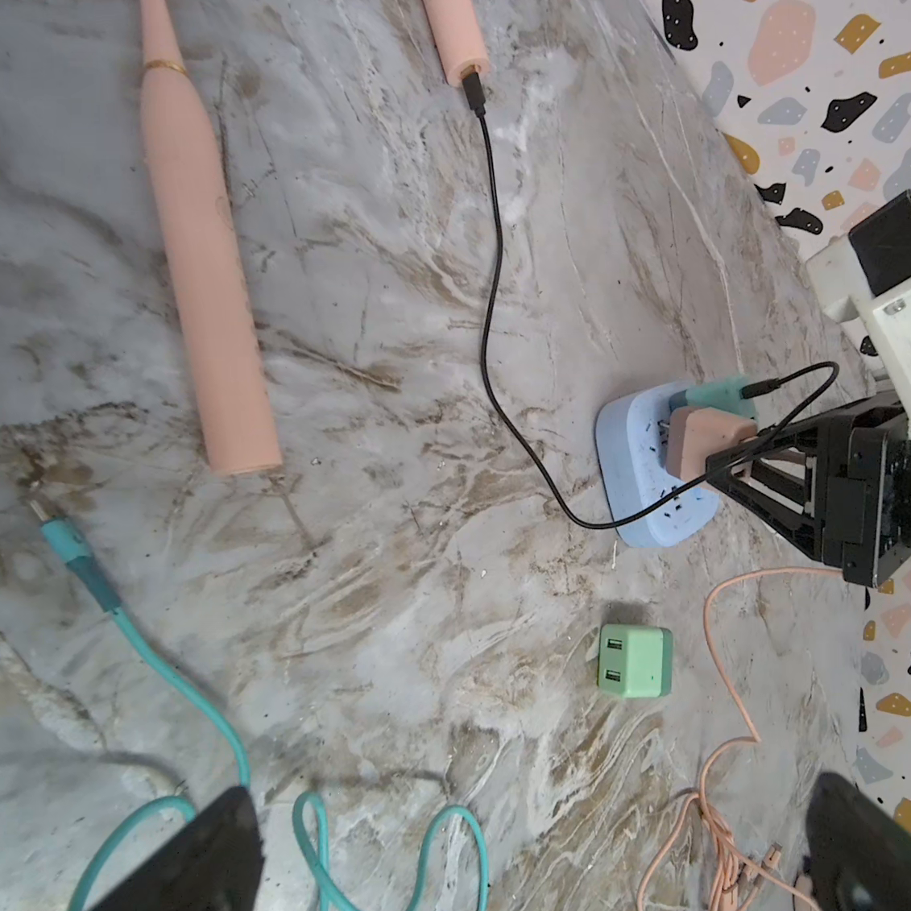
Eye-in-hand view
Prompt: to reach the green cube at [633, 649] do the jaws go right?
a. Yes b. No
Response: a

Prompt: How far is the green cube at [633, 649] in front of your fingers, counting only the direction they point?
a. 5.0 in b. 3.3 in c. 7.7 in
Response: c

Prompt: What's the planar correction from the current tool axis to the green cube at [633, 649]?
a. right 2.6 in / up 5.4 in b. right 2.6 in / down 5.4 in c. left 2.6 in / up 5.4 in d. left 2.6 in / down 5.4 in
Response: b

